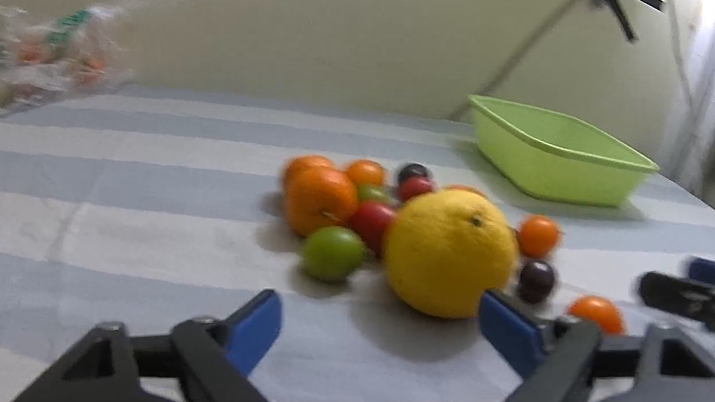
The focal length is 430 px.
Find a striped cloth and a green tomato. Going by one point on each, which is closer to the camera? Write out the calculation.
Striped cloth: pixel (134, 206), depth ≈ 23.0 cm
Green tomato: pixel (334, 253), depth ≈ 20.4 cm
Depths: 20.4 < 23.0
Answer: green tomato
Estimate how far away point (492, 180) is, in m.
0.384
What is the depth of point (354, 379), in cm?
16.4
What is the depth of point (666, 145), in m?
0.662
